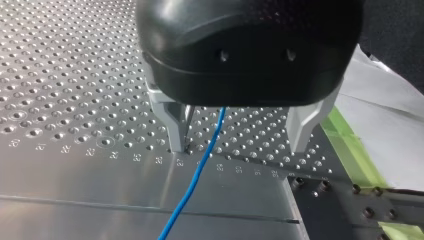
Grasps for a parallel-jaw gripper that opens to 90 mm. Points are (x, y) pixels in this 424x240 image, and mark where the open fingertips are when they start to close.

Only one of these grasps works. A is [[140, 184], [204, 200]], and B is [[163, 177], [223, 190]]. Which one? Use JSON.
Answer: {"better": "B", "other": "slips"}

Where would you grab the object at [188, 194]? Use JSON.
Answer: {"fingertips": [[182, 174], [208, 185]]}

